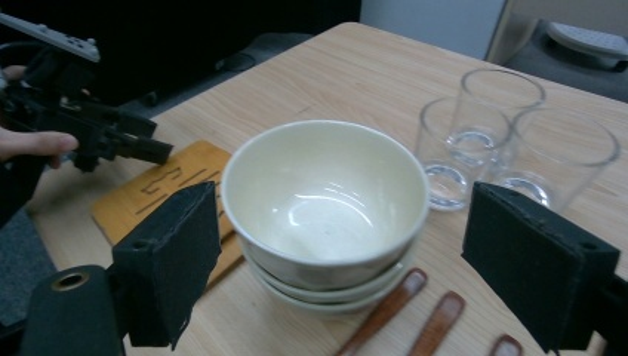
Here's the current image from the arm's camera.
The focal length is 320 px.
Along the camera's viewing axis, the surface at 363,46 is 56 cm out.
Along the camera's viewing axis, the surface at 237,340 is 24 cm out.
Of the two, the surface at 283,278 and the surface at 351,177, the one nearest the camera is the surface at 283,278.
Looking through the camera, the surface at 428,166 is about 28 cm away.
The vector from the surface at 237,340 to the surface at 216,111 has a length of 30 cm.
